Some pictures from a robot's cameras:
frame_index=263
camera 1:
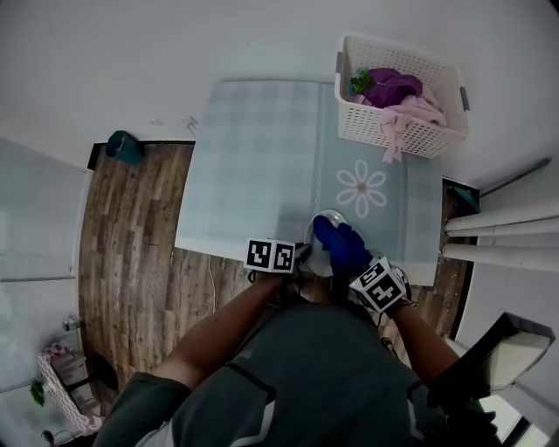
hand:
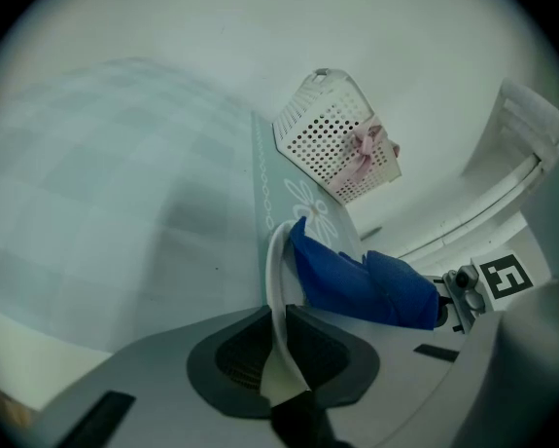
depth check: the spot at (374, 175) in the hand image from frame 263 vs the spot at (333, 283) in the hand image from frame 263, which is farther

The spot at (374, 175) in the hand image from frame 263.

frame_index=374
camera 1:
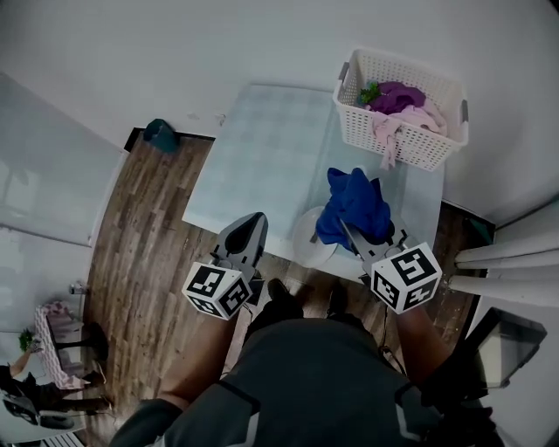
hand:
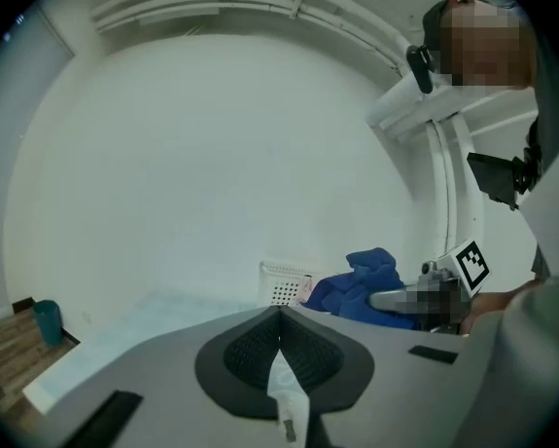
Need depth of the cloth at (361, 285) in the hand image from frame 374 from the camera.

17.5 cm.

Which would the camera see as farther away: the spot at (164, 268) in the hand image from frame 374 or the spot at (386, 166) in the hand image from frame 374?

The spot at (386, 166) in the hand image from frame 374.

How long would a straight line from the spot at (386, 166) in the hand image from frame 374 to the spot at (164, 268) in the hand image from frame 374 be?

140.3 cm.

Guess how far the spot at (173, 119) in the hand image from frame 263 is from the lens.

14.9 cm.

